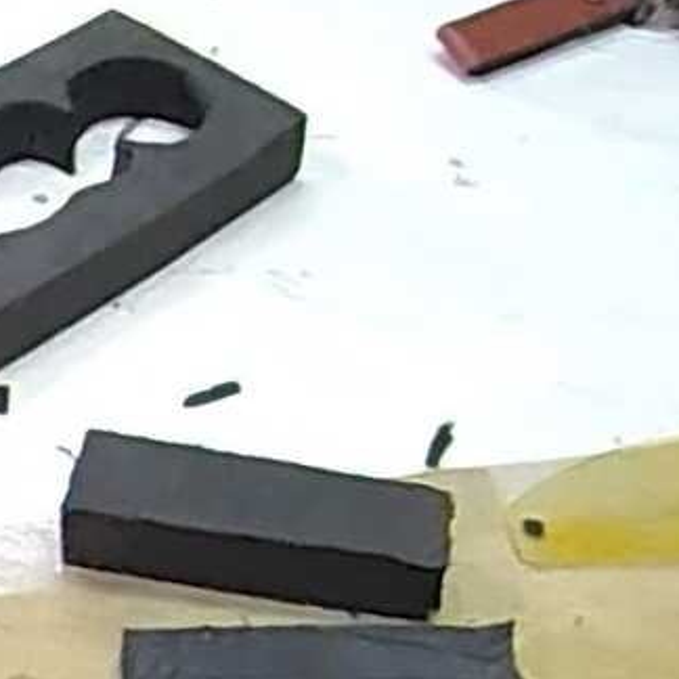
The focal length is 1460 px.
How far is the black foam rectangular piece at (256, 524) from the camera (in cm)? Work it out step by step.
Endpoints: (65, 494), (449, 558)
Real size ~ 8.6 cm
Size in the image = sqrt((449 - 65)**2 + (558 - 494)**2) = 389 px
Distance = focal length * real size / size in the image = 1460 * 8.6 / 389 = 32.3 cm
